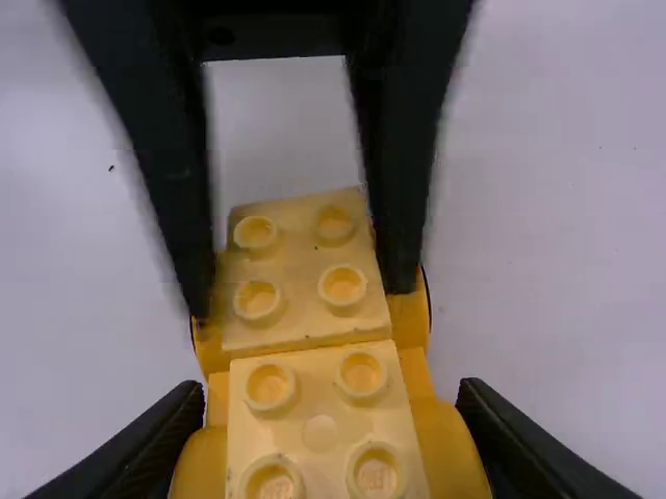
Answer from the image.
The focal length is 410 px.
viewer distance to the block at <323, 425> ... 2.7 inches
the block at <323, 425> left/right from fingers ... 0.1 inches left
